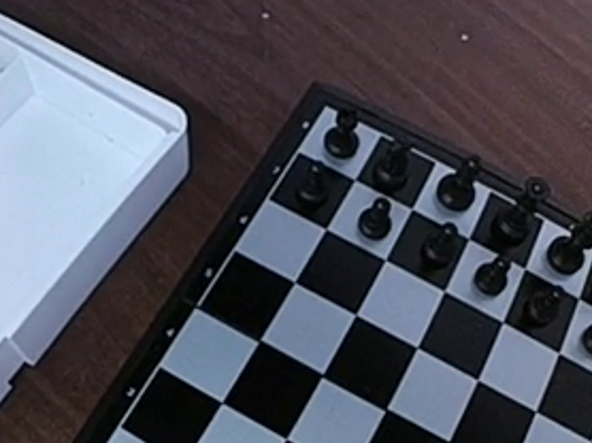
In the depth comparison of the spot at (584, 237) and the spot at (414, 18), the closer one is the spot at (584, 237).
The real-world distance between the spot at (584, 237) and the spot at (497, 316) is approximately 0.055 m.
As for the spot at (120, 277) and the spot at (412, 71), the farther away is the spot at (412, 71).
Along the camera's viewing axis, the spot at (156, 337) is 0.311 m out.
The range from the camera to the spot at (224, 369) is 0.307 m.
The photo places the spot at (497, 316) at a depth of 0.330 m.
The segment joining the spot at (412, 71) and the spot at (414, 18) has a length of 0.045 m.
